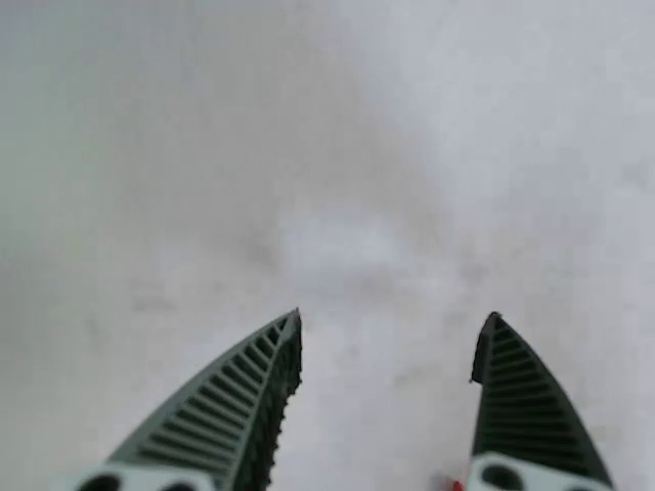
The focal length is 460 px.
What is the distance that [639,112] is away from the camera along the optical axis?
14.1 centimetres

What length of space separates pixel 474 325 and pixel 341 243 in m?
0.051

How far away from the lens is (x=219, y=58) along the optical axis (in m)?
0.125

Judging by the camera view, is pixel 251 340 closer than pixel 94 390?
Yes

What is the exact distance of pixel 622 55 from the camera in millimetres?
137

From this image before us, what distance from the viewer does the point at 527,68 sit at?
0.135 m

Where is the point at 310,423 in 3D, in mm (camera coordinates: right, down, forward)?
(-5, 57, 148)

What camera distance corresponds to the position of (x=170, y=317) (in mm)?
136

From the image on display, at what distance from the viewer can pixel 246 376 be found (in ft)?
0.323

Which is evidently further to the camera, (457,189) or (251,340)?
(457,189)

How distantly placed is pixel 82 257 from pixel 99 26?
62 mm

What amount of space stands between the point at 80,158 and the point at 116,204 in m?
0.015

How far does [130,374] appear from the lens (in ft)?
0.453

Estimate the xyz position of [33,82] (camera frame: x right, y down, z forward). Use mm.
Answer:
(-77, -43, 121)

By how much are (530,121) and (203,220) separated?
10.0 centimetres

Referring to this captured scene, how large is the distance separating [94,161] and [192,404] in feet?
0.242

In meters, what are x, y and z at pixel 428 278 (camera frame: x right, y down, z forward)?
(0.031, 0.010, 0.143)

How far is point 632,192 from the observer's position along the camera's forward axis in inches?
5.71

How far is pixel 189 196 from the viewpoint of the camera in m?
0.130

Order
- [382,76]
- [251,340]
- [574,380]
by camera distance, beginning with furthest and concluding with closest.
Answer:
[574,380] → [382,76] → [251,340]

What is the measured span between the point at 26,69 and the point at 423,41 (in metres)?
0.106

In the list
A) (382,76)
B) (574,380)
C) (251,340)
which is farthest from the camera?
(574,380)

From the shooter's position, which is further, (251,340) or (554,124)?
(554,124)
